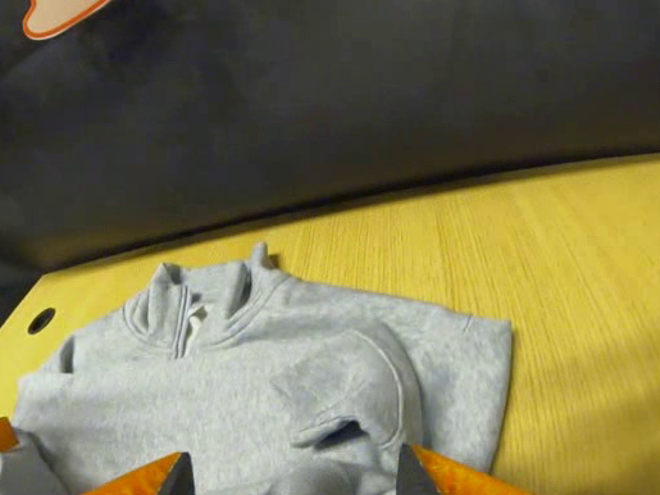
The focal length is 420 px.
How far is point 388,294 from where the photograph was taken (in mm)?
284

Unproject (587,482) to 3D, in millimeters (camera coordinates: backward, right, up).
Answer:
(-135, 125, -117)

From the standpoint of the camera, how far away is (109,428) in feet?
0.797

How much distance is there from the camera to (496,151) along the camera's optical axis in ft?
1.202

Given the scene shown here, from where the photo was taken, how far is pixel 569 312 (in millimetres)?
225

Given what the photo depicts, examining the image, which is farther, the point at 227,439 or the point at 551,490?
the point at 227,439

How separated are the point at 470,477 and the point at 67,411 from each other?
1.024 feet

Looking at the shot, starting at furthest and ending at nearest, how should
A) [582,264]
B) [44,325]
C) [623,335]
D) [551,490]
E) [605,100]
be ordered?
1. [44,325]
2. [605,100]
3. [582,264]
4. [623,335]
5. [551,490]

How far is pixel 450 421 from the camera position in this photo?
18.0 centimetres

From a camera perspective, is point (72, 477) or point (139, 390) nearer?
point (72, 477)

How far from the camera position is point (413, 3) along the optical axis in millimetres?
300

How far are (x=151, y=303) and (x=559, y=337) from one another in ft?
1.075

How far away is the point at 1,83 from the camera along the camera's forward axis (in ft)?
1.092

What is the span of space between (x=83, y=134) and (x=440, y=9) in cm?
38.8

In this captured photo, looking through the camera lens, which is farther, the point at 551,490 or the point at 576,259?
the point at 576,259

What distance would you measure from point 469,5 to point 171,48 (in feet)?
0.903

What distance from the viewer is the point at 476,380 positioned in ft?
0.644

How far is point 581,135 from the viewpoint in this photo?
343mm

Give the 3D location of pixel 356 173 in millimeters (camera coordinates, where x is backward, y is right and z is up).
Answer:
(-395, 27, 80)

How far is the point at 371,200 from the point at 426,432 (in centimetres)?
28.3

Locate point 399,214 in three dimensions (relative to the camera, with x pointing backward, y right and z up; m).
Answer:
(-0.377, 0.064, 0.034)

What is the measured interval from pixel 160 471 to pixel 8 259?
598 millimetres

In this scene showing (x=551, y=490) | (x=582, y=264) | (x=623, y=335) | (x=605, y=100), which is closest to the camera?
(x=551, y=490)
